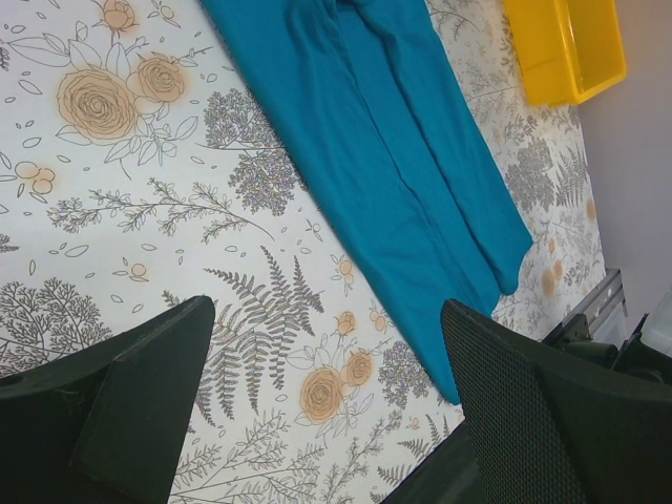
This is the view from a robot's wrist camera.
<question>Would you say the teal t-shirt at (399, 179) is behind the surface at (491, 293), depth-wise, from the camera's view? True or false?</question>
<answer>False</answer>
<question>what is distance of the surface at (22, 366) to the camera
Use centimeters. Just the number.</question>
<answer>19.5</answer>
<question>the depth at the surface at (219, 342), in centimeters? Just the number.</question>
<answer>25.9</answer>
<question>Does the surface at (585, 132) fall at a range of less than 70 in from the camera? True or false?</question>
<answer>True</answer>
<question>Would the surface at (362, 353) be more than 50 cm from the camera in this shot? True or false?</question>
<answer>False</answer>
